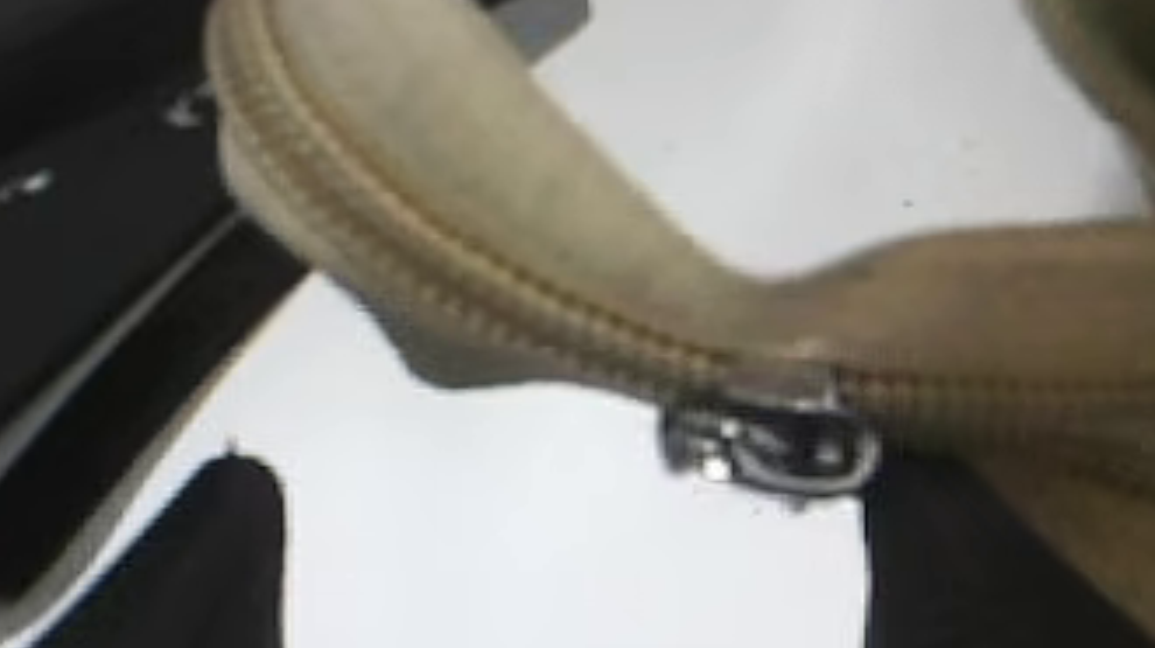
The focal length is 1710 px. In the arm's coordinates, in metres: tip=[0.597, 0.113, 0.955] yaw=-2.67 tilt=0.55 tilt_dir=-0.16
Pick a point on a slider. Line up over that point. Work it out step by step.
Slider: at (771, 443)
Spot straight below the gripper: (1037, 267)
Error right in the picture ≈ 0.017 m (as if seen from straight overhead; perspective puts the point's pixel left of the landing spot)
Error up in the picture ≈ 0.014 m (as if seen from straight overhead; perspective puts the point's pixel below the landing spot)
Picture right, in the arm's axes = (cos(yaw), sin(yaw)) = (cos(-2.67), sin(-2.67)) = (-0.891, -0.454)
Picture up, in the arm's axes = (-sin(yaw), cos(yaw)) = (0.454, -0.891)
Move = error right × picture right + error up × picture up = 0.017 × (-0.891, -0.454) + 0.014 × (0.454, -0.891) = (-0.009, -0.020) m
New position = tip + move = (0.597, 0.113) + (-0.009, -0.020) = (0.588, 0.093) m
Distance to move = √((-0.009)² + (-0.020)²) = 0.022 m
Lined up before the move (within 0.02 m)? 0.022 ≥ 0.02, so no
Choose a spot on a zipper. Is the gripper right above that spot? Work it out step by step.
Zipper: at (516, 271)
Spot straight below the gripper: (1037, 267)
Error right in the picture ≈ 0.003 m
Error up in the picture ≈ 0.024 m
Picture right, in the arm's axes = (cos(yaw), sin(yaw)) = (cos(-2.67), sin(-2.67)) = (-0.891, -0.454)
Picture up, in the arm's axes = (-sin(yaw), cos(yaw)) = (0.454, -0.891)
Move = error right × picture right + error up × picture up = 0.003 × (-0.891, -0.454) + 0.024 × (0.454, -0.891) = (0.008, -0.023) m
New position = tip + move = (0.597, 0.113) + (0.008, -0.023) = (0.605, 0.090) m
Distance to move = √(0.008² + (-0.023)²) = 0.024 m
Lined up (within 0.02 m)? 0.024 ≥ 0.02, so no
